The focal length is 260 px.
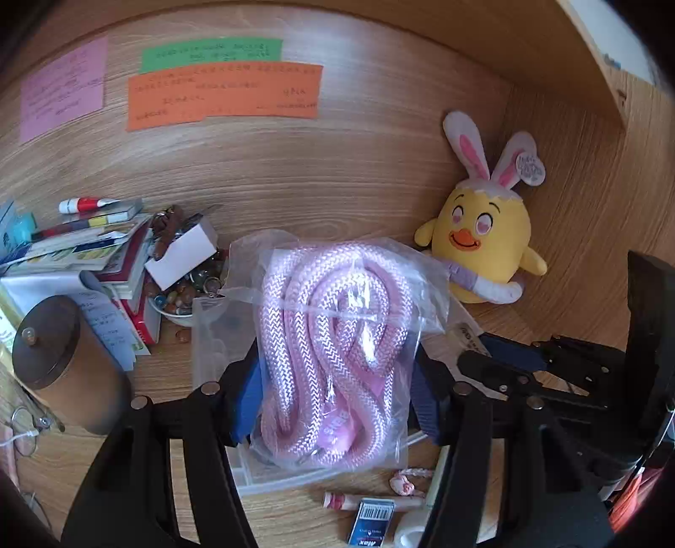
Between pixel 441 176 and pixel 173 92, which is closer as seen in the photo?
pixel 173 92

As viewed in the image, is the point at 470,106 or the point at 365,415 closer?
the point at 365,415

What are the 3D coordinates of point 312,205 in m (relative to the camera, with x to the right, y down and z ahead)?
(-0.032, -0.086, 0.322)

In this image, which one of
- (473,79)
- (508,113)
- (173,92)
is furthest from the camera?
(508,113)

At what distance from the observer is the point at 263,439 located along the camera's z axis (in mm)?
93

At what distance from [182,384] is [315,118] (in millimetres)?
315

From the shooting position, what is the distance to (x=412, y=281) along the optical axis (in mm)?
103

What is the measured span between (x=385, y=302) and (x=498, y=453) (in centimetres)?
25.3

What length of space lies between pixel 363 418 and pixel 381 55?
1.095ft

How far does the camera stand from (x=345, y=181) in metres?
0.32

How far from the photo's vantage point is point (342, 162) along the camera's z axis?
0.978 feet

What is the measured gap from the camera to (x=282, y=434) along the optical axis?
91 millimetres

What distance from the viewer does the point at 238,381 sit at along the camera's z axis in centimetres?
8.0

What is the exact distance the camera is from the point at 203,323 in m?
0.19

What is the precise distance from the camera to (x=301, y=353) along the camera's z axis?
9.2 centimetres

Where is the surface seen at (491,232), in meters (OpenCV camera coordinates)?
(0.196, -0.052, 0.287)

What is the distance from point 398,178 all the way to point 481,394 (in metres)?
0.32

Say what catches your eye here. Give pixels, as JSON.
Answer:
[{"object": "lidded jar", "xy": [50, 342]}]
